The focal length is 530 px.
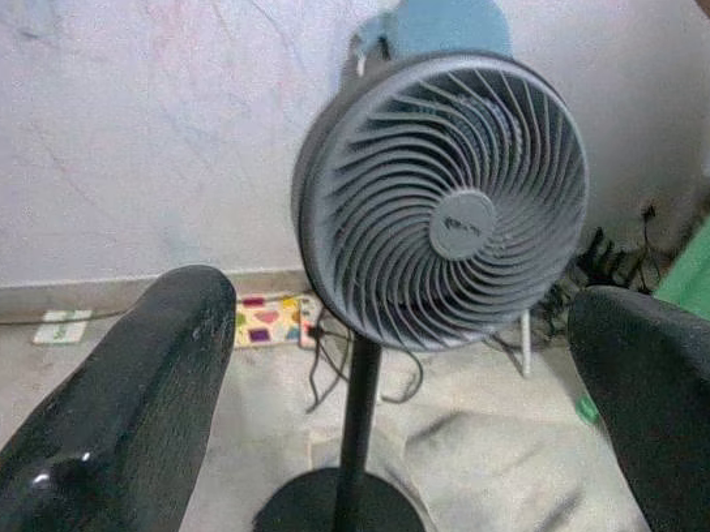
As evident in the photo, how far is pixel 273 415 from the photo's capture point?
107.5 cm

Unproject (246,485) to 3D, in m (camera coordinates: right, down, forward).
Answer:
(-0.192, 0.388, 0.940)

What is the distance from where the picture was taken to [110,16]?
1.002 m

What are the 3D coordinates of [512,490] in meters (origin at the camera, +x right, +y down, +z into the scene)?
(0.297, 0.426, 0.992)

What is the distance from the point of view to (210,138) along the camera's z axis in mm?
1171

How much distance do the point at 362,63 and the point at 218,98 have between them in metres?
0.312

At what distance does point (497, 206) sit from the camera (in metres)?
0.446

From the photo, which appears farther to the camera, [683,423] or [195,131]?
[195,131]

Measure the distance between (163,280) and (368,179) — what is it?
325 mm

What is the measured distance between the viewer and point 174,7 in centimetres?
102.4

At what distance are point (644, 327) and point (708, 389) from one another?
0.016m

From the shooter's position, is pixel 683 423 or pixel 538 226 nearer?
pixel 683 423

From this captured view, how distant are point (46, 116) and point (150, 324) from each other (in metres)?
1.172

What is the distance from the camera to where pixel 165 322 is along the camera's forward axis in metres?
0.076

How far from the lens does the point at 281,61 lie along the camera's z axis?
113.3 centimetres

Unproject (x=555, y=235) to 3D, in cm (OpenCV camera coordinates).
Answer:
(18.2, -2.8, 47.7)

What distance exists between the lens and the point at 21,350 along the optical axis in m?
1.135

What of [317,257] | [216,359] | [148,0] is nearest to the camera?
[216,359]

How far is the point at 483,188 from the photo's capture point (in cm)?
43.5

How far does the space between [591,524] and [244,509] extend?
623mm

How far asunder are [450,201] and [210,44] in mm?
841

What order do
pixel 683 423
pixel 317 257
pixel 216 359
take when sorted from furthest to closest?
pixel 317 257, pixel 216 359, pixel 683 423
